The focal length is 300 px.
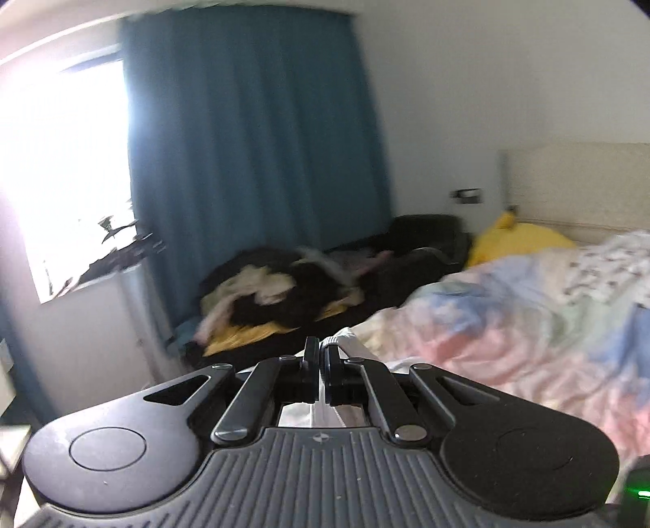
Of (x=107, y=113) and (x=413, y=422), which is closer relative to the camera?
(x=413, y=422)

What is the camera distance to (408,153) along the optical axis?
1.844 metres

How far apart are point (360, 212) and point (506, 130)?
3.559 feet

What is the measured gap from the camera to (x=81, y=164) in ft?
4.170

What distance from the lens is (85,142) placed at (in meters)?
1.254

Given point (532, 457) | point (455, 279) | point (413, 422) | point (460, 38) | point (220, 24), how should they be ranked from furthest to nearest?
point (220, 24) → point (460, 38) → point (455, 279) → point (413, 422) → point (532, 457)

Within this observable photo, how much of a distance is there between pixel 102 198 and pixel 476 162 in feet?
6.870

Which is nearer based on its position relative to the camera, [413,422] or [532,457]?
[532,457]

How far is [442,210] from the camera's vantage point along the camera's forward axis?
174.8cm

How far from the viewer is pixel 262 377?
0.291 ft

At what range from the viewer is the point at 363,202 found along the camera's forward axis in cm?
199.4

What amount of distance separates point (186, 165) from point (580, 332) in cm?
175.0

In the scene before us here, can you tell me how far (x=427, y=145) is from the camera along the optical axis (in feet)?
5.533

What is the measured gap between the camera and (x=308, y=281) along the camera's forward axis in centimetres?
139.2

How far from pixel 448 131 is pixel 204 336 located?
1.681 m

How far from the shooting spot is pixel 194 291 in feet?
5.078

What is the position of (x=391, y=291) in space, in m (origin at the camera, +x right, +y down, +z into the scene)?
(0.284, 0.075, 1.235)

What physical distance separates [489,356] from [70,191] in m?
2.053

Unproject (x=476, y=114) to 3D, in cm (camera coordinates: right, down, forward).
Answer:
(82.1, -84.3, 130.8)

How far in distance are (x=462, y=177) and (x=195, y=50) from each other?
1735 mm

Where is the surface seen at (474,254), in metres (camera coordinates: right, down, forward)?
(0.592, -0.070, 1.079)

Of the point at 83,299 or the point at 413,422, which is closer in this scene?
the point at 413,422

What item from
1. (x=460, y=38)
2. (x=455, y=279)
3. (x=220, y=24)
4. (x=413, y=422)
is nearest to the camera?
(x=413, y=422)
